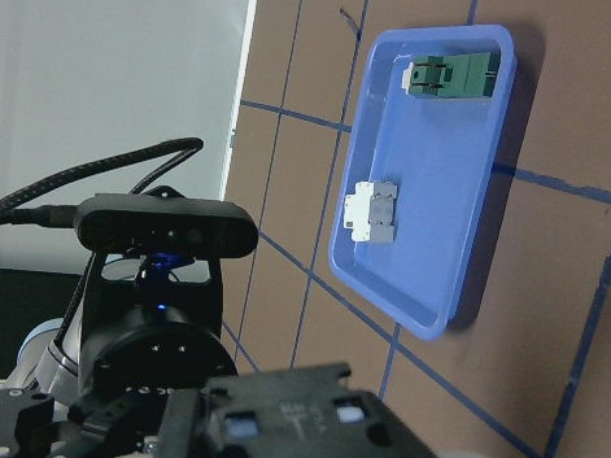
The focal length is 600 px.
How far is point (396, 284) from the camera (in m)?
0.75
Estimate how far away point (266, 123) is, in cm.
119.2
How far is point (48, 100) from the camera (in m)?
2.07
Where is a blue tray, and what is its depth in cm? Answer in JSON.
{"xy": [431, 147], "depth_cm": 71.0}
